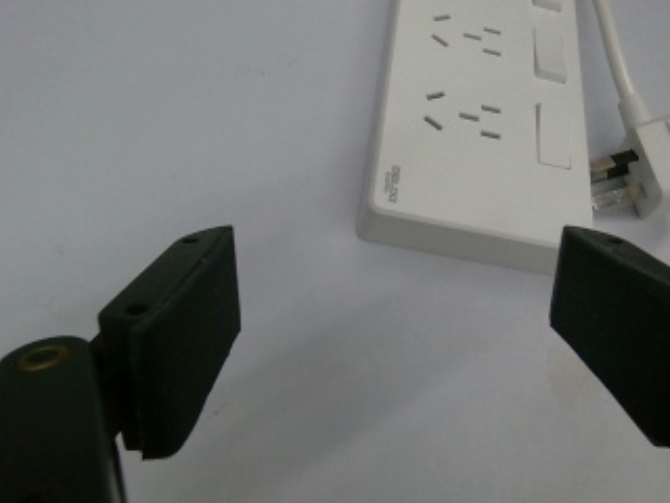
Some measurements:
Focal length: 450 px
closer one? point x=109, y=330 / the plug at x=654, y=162 Point x=109, y=330, I think.
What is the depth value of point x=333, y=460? Point x=333, y=460 sits about 14.7 cm away.
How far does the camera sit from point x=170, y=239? Maybe 16.9 cm.
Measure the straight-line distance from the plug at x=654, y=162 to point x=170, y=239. Somewhere around 18.7 cm.
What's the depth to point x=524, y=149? About 17.1 cm.
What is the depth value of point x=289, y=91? 20.0 cm from the camera.
